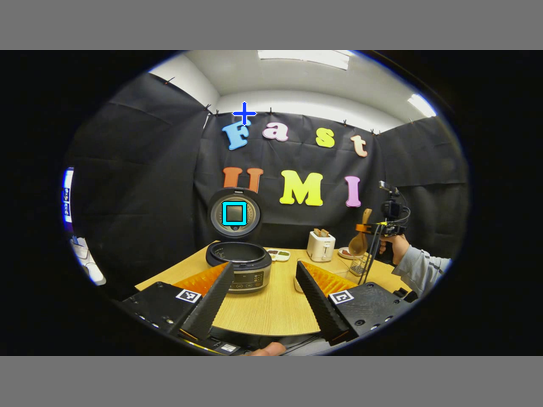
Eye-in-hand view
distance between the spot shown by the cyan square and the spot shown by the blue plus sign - 112.8 centimetres
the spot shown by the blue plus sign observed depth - 101.0 centimetres
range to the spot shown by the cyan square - 54.0 centimetres
